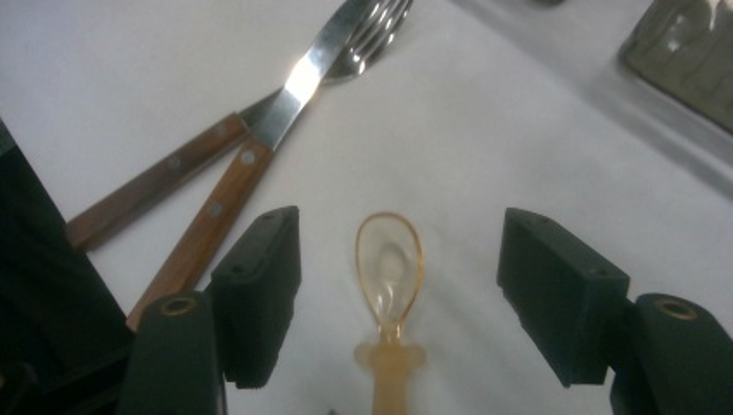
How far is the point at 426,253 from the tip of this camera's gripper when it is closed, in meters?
0.052

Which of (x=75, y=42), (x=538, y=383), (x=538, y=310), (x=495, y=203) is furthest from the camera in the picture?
(x=75, y=42)

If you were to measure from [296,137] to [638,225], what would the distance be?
15.3 cm

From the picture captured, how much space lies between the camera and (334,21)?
0.191 m

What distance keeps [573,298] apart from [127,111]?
0.225 meters

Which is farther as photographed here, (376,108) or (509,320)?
(376,108)

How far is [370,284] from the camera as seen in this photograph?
0.519 ft

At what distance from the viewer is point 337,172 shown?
0.175m

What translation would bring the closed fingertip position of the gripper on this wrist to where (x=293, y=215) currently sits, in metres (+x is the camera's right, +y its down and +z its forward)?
(-0.029, -0.004, -0.009)

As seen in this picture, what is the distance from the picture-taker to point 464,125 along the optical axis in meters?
0.173

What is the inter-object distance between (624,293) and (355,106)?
0.471 feet

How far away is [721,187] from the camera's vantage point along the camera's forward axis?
15.0 cm

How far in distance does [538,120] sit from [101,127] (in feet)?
0.734

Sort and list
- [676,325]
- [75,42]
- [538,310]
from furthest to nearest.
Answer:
[75,42], [538,310], [676,325]

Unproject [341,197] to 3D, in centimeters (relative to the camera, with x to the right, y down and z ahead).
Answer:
(-1.1, -0.4, 17.2)

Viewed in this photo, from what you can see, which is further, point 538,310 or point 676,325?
point 538,310

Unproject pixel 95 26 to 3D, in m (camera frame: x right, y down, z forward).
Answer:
(-0.162, -0.109, 0.224)

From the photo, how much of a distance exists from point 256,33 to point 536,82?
147mm

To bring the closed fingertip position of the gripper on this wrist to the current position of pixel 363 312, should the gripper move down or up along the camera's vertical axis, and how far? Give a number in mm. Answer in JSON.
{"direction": "down", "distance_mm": 37}

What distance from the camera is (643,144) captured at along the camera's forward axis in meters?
0.159

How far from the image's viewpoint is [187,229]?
0.546ft

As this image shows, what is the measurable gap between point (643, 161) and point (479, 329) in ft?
0.325

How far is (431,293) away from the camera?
15.5 cm

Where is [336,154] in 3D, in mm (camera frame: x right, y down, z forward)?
(-14, -25, 178)

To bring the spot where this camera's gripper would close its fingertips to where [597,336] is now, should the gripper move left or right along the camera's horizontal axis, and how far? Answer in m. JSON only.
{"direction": "right", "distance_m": 0.034}

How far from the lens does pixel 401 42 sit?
0.624 ft

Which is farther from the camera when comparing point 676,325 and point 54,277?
point 54,277
